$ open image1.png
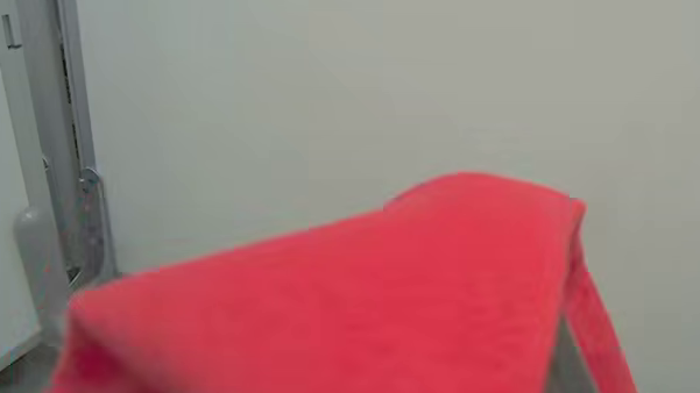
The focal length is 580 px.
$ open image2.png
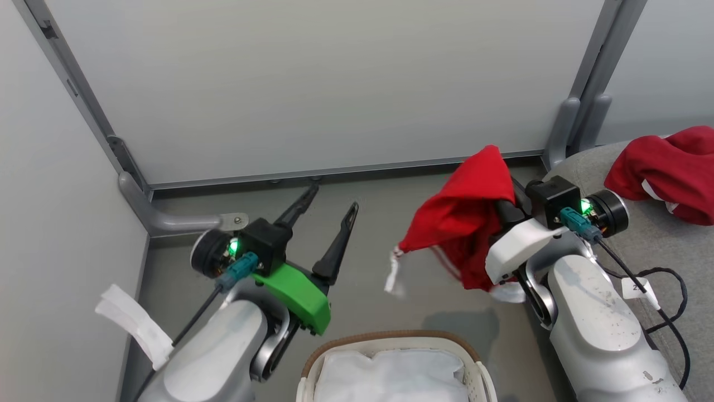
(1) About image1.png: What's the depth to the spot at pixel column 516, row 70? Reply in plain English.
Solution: The spot at pixel column 516, row 70 sits 52.8 centimeters from the camera.
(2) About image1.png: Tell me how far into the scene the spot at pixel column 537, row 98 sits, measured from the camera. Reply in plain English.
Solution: The distance between the lens and the spot at pixel column 537, row 98 is 53.0 centimeters.
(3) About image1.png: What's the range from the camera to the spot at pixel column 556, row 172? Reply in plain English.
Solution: Looking through the camera, the spot at pixel column 556, row 172 is about 55.2 centimeters away.
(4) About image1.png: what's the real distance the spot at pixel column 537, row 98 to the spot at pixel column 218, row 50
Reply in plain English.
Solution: The vector from the spot at pixel column 537, row 98 to the spot at pixel column 218, row 50 has a length of 35.9 centimeters.
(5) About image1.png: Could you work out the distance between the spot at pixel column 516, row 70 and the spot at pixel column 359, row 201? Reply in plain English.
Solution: Straight-line distance, the spot at pixel column 516, row 70 to the spot at pixel column 359, row 201: 24.1 centimeters.
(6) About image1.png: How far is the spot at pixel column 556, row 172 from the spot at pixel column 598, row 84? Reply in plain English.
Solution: The distance from the spot at pixel column 556, row 172 to the spot at pixel column 598, row 84 is 10.0 centimeters.
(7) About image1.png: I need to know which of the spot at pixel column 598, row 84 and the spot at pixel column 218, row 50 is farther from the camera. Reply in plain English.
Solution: Between the spot at pixel column 598, row 84 and the spot at pixel column 218, row 50, the more distant from the lens is the spot at pixel column 218, row 50.
